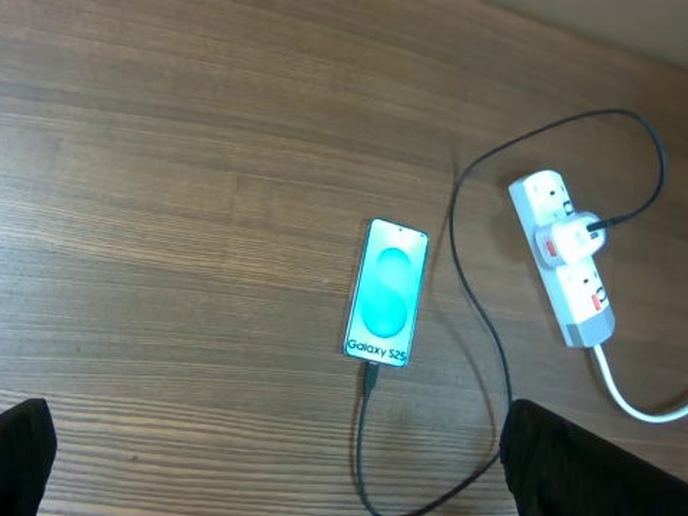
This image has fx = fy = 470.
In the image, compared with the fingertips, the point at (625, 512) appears lower.
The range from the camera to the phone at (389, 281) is 48.3cm.
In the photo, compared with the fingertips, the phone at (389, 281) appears higher.
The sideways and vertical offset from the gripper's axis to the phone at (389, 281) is 10.9cm right and 16.1cm down.
